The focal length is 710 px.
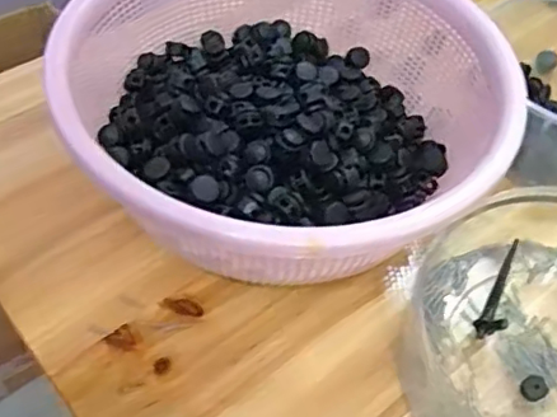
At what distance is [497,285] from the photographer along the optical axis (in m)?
0.454

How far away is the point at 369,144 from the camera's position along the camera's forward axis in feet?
1.546

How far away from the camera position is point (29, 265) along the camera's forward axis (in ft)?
1.441

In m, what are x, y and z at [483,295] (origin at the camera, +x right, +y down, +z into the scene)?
(0.129, 0.055, 0.449)

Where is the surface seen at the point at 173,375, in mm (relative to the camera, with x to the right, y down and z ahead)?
(-59, 94, 402)

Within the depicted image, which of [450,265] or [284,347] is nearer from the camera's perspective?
[284,347]

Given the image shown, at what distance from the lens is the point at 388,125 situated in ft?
1.619

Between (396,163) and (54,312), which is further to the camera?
(396,163)

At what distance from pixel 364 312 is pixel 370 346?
24 mm

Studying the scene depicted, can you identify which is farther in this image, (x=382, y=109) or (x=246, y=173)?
(x=382, y=109)

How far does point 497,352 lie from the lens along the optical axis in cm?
42.4

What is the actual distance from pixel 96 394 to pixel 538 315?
0.879 ft

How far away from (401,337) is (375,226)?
107mm

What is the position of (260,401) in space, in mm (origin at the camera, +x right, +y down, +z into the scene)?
(-10, 106, 395)

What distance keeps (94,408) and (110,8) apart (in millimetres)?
260

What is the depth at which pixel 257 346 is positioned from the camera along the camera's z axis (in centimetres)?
41.6

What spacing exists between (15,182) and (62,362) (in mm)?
144

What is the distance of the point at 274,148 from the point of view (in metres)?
0.429

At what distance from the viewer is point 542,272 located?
1.521 ft

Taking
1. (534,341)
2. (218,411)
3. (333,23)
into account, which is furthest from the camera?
(333,23)

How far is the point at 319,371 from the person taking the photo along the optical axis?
41.0 cm

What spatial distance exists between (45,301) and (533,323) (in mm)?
296

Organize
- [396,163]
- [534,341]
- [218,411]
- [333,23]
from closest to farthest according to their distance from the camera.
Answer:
[218,411]
[534,341]
[396,163]
[333,23]
